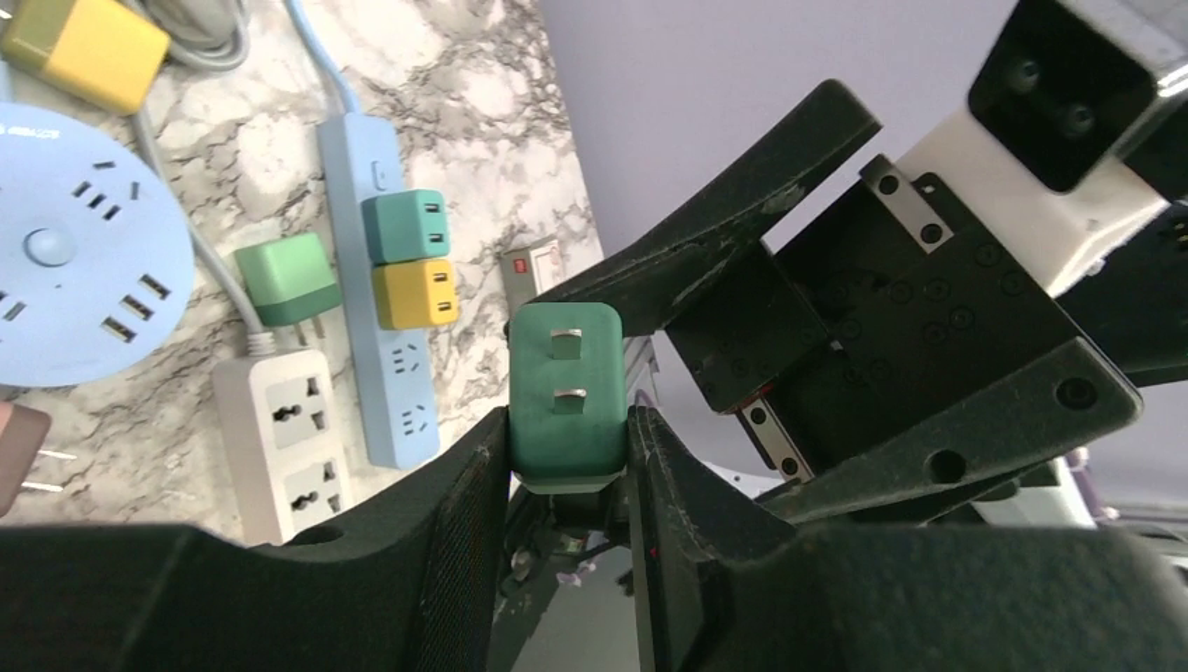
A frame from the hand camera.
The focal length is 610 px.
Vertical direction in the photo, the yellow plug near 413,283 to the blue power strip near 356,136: up.
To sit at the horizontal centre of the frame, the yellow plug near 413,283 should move right.
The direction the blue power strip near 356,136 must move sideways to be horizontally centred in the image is right.
